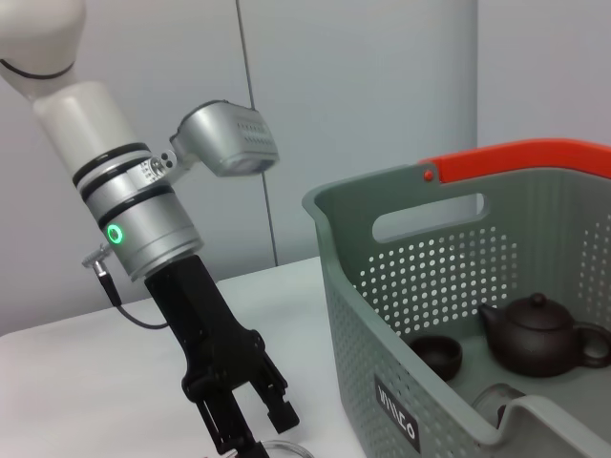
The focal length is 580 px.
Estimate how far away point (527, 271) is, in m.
0.550
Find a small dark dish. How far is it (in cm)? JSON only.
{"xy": [440, 352], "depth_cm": 52.8}
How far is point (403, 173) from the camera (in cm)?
48.8
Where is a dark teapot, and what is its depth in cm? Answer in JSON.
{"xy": [536, 338], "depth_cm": 49.5}
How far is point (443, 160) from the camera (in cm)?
49.8
